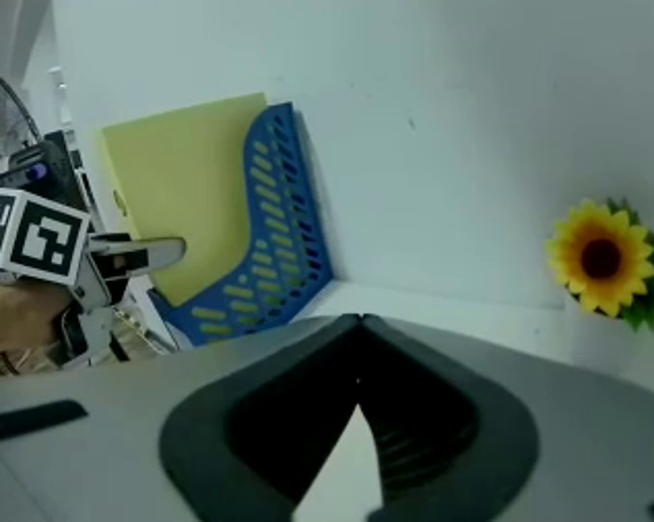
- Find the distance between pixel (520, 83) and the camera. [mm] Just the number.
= 246
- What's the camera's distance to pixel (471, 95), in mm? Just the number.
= 281
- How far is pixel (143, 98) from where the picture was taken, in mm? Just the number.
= 647
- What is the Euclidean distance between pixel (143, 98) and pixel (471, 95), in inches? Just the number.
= 29.7
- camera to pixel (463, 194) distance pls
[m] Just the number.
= 0.347
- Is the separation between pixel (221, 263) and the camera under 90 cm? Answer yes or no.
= Yes
